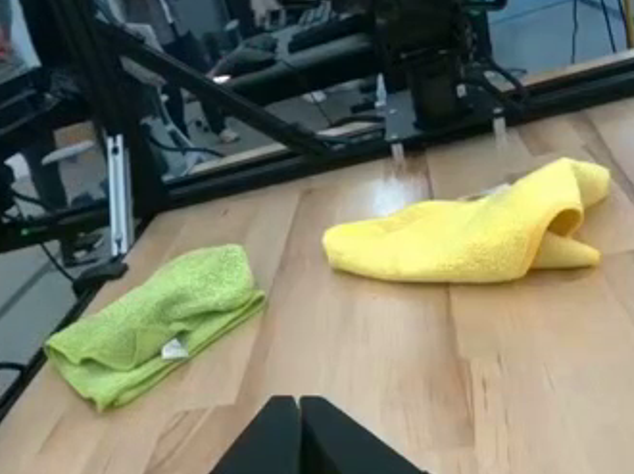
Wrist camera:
Prompt: From the jaws, how far left or right is the small white tag?
[A] 6.3 centimeters to the left
[B] 6.3 centimeters to the right
Response: [A] 6.3 centimeters to the left

Prompt: How far must I push the gripper forward so the fingertips line up with the small white tag?
[A] 32.1 centimeters
[B] 16.1 centimeters
Response: [A] 32.1 centimeters

Prompt: The mid-green towel seen at (200, 296) sideways from the fingers: how far?
[A] 4.8 centimeters to the left
[B] 4.8 centimeters to the right
Response: [A] 4.8 centimeters to the left

Prompt: Range to the mid-green towel seen at (200, 296)?
[A] 15.6 centimeters
[B] 49.5 centimeters
[C] 33.7 centimeters
[D] 22.9 centimeters
Response: [B] 49.5 centimeters

